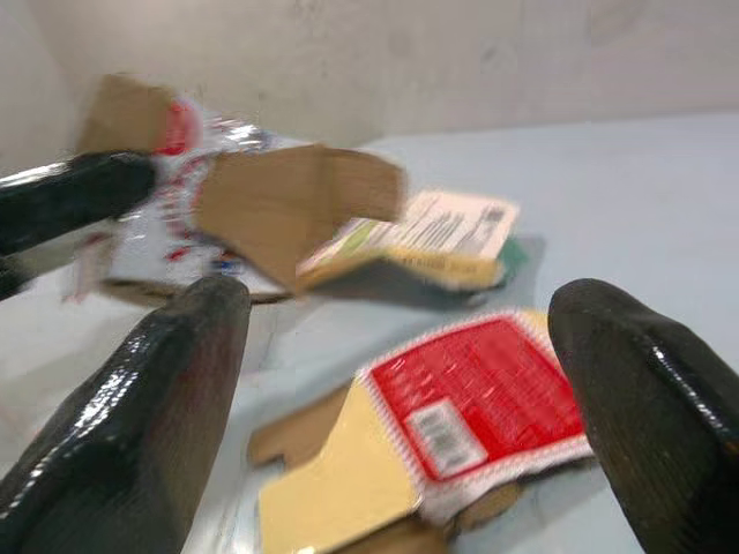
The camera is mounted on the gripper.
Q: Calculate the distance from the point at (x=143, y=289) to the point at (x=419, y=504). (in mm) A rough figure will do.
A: About 141 mm.
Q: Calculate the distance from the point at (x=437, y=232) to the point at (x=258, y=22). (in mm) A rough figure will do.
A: About 860 mm.
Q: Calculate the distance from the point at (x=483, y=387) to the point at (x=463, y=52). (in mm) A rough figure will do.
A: About 785 mm.
